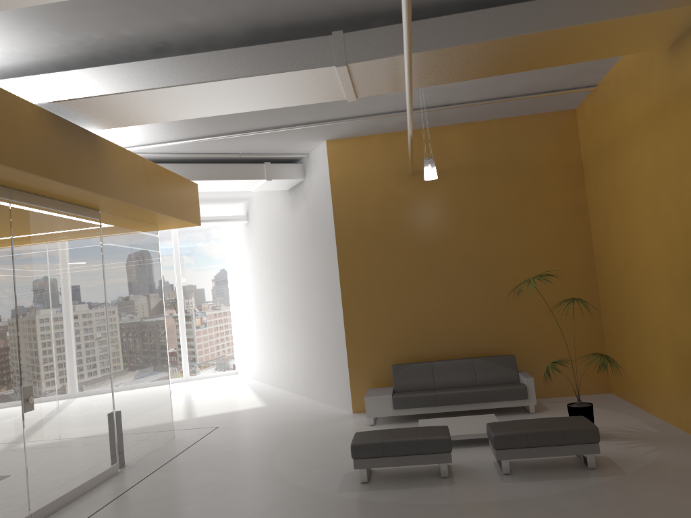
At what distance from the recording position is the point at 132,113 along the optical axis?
635cm

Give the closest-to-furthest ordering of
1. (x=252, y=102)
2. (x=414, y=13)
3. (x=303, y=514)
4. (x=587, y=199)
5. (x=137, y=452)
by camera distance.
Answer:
1. (x=303, y=514)
2. (x=414, y=13)
3. (x=252, y=102)
4. (x=137, y=452)
5. (x=587, y=199)

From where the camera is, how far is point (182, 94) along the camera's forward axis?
5917 millimetres

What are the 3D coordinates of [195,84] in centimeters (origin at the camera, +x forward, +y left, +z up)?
(568, 143, 166)

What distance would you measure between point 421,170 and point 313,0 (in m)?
4.82

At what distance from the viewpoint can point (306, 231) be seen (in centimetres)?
1113

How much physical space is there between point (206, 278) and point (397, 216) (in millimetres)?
8740

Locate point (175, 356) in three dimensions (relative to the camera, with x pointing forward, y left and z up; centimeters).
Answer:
(1644, 466, -268)

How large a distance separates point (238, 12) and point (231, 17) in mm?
107

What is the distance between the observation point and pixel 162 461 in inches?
306

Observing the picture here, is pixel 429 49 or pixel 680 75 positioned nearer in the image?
pixel 429 49

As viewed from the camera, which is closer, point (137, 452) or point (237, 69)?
point (237, 69)

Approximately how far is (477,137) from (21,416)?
24.4 feet

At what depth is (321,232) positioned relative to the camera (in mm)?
10411

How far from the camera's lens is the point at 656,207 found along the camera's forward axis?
22.5 feet

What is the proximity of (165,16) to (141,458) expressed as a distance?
5.66 m

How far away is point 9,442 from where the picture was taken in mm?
5554

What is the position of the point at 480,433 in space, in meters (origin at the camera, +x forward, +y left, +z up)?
(6.98, -1.57, -2.03)

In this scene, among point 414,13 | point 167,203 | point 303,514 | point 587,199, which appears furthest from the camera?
point 587,199

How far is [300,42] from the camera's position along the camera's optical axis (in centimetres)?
556

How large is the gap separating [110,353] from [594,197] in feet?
23.7

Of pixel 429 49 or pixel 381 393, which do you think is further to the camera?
pixel 381 393

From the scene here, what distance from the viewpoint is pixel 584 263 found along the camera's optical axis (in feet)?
30.8
